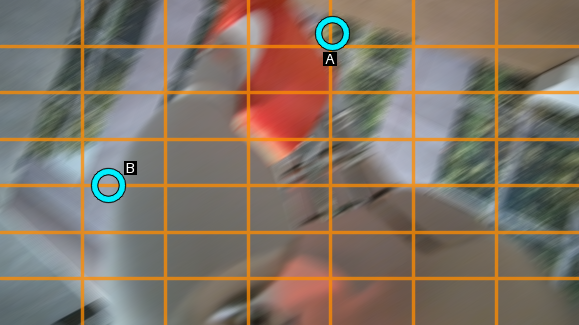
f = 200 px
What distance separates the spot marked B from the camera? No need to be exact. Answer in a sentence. It's roughly 58 cm from the lens.
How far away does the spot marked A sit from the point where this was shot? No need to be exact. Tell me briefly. About 51 cm from the camera.
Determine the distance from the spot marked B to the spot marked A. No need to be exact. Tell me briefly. roughly 73 cm
